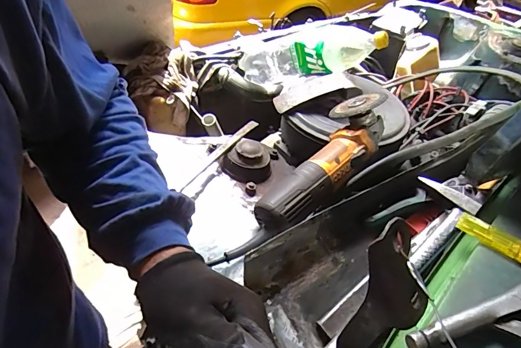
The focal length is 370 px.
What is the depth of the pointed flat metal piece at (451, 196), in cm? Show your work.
Edges: (419, 176), (479, 210)
Real size: about 9.3 cm
Apparent size = sqrt((479 - 419)^2 + (210 - 176)^2) = 69 px
Distance from the camera = focal length * real size / apparent size = 370 * 9.3 / 69 = 49.9 cm
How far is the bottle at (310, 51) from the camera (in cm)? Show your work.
Edges: (237, 63), (382, 36)
Real size: about 31.0 cm
Apparent size = sqrt((382 - 237)^2 + (63 - 36)^2) = 147 px
Distance from the camera = focal length * real size / apparent size = 370 * 31.0 / 147 = 78.0 cm
